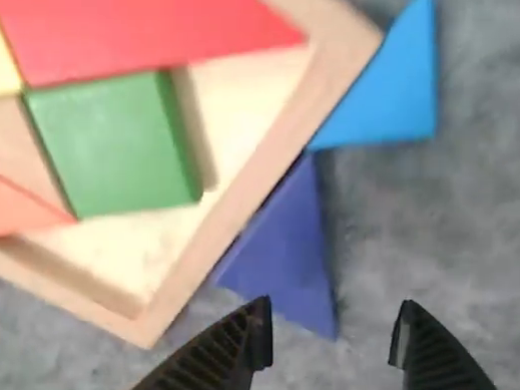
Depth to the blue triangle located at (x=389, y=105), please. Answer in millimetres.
111 millimetres
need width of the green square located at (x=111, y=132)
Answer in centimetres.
3.5 centimetres
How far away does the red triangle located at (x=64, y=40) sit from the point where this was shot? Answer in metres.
0.104 metres
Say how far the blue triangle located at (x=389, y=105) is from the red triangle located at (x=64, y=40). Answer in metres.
0.076 metres
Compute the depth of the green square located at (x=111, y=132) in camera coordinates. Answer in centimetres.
11.3 centimetres
